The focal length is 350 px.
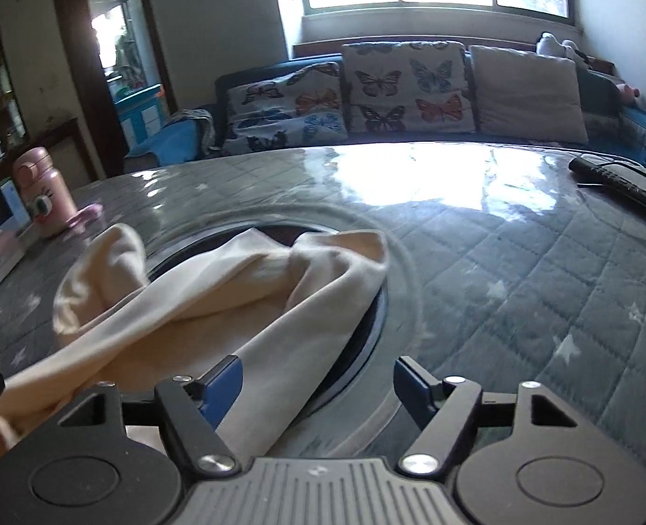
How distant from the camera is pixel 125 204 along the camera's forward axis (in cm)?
50.1

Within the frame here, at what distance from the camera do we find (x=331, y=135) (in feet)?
5.100

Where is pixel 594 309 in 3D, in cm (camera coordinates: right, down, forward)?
(21.4, 3.4, 21.0)

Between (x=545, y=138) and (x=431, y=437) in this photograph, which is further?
(x=545, y=138)

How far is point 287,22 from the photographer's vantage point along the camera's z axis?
1705 millimetres

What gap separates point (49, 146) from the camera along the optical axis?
203.3cm

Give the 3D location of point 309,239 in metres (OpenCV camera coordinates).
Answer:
(-0.012, -0.020, 0.310)

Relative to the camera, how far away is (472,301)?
24.2cm

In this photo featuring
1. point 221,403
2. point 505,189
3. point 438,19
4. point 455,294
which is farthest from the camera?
point 438,19

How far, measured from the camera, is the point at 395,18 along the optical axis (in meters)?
1.958

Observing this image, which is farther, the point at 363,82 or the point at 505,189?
the point at 363,82

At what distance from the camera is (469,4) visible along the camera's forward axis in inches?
72.30

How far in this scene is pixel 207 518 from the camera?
3.9cm

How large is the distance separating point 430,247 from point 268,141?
1414 millimetres

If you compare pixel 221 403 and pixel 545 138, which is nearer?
pixel 221 403

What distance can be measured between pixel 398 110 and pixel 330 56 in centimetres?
52.2

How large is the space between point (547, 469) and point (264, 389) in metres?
0.164

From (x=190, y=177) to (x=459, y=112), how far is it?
1431mm

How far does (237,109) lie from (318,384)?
180.6 centimetres

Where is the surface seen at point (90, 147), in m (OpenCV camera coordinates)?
(-1.845, -0.942, 2.210)

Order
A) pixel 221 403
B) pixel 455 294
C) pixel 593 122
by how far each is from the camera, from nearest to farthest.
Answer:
pixel 221 403 < pixel 455 294 < pixel 593 122

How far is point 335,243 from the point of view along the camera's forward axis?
29.9 centimetres

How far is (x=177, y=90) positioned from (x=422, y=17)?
1.735 metres
